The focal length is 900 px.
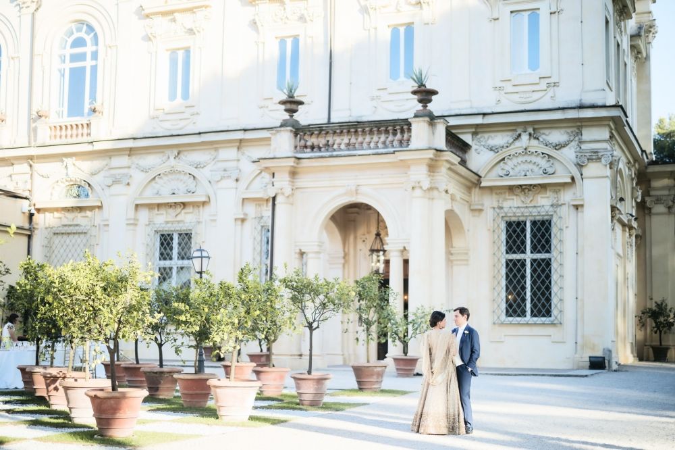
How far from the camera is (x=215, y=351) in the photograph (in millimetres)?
11617

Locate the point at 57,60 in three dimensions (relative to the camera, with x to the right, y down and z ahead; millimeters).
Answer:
(-8583, -5030, 27547)

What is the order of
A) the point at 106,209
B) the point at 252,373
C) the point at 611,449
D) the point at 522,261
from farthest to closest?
the point at 106,209 → the point at 522,261 → the point at 252,373 → the point at 611,449

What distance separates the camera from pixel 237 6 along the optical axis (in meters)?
25.5

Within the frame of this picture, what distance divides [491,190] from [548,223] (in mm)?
1603

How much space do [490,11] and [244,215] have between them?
8430 millimetres

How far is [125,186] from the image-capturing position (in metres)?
26.0

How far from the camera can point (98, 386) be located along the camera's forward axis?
1121cm

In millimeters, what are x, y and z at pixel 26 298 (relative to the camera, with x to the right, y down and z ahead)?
(-4826, 1137, 13977)

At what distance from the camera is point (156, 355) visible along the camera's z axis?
25.2 metres

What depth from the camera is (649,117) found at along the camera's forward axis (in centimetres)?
2958

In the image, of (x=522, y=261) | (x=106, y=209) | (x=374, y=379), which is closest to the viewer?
(x=374, y=379)

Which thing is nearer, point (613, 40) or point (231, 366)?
point (231, 366)

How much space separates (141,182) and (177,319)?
1419cm

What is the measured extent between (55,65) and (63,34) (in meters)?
1.04

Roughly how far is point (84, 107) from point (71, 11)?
3.11m

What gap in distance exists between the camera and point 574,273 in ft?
70.5

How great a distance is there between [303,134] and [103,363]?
7.91m

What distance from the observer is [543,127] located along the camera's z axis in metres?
22.1

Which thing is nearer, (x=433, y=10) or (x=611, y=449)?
(x=611, y=449)

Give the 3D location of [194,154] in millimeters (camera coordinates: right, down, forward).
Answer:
(-4024, -1988, 25375)

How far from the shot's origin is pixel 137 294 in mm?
10438

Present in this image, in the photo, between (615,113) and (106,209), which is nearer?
(615,113)
